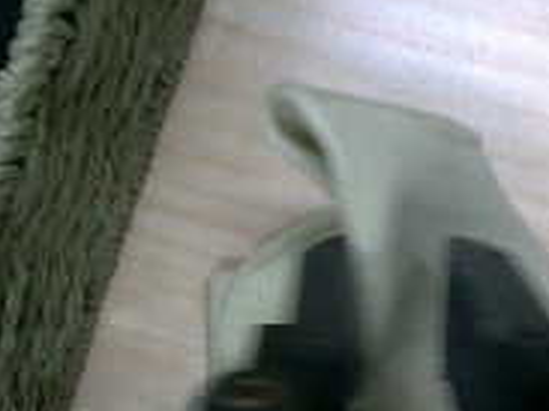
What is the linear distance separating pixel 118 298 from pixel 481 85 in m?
0.11

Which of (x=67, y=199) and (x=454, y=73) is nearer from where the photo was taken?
(x=67, y=199)

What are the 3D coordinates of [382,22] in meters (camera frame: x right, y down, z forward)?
(0.028, -0.047, 0.169)

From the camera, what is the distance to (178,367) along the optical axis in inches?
6.70

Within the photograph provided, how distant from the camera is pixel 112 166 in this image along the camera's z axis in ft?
0.49

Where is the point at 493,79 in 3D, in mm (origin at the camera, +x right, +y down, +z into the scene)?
(56, -32, 164)

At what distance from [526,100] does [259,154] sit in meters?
0.07

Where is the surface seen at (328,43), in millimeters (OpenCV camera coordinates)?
(14, -42, 171)

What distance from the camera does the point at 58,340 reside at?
153mm

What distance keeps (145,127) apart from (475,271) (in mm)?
97

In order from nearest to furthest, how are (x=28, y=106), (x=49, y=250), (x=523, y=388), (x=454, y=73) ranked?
(x=523, y=388) < (x=28, y=106) < (x=49, y=250) < (x=454, y=73)

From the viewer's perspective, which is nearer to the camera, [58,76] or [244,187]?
[58,76]

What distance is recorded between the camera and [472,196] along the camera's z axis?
15.5 cm

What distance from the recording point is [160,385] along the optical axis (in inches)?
6.71

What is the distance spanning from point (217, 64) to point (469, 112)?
66 millimetres

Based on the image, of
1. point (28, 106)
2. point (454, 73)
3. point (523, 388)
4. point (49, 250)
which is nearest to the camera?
point (523, 388)

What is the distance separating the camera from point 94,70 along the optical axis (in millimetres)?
127

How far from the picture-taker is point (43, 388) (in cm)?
15.3

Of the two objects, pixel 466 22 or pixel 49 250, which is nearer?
pixel 49 250

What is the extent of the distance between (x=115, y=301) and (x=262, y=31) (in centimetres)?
8.0

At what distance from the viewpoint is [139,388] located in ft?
0.56

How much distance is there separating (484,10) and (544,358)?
0.12 meters

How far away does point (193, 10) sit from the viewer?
16.9 cm
